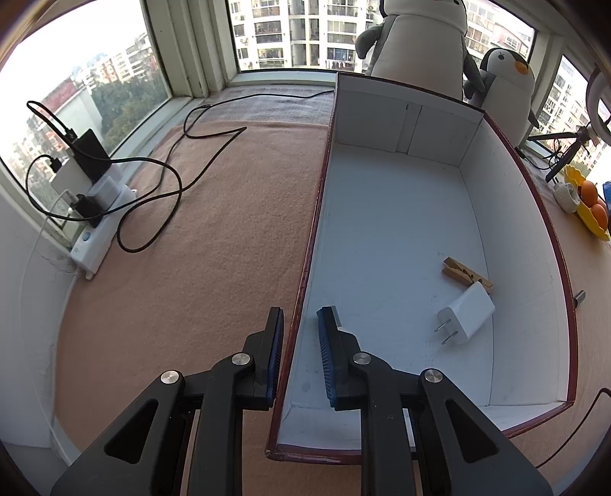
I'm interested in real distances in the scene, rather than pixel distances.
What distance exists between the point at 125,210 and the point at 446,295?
38.0 centimetres

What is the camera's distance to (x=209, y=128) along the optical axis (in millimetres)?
328

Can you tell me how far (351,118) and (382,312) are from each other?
22.5 cm

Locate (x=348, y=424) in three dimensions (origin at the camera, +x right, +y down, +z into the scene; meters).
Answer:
(0.035, 0.129, 0.140)

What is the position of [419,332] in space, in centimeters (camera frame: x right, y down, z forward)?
(9.9, 6.7, 17.1)

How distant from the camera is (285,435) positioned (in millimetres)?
137

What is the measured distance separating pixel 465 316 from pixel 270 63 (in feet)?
1.87

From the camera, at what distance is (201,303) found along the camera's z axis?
0.19m

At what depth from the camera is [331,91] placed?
37.8 centimetres

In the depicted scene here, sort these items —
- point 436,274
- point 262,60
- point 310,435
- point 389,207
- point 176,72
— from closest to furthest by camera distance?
point 310,435 → point 436,274 → point 389,207 → point 176,72 → point 262,60

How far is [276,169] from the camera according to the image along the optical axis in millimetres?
266

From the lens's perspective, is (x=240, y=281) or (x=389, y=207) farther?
(x=389, y=207)

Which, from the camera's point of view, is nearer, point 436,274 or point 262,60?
point 436,274

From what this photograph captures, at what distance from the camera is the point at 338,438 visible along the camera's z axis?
0.442 ft

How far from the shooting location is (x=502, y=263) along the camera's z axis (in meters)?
0.17

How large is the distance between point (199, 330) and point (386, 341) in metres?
0.16

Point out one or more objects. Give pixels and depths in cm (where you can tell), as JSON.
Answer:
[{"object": "long box", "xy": [526, 213]}, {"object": "wooden clothespin", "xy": [467, 275], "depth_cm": 18.2}, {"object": "white charger plug", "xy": [465, 316], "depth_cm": 15.2}, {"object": "power strip", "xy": [101, 228], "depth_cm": 20.7}]

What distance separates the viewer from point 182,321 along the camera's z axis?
7.20 inches
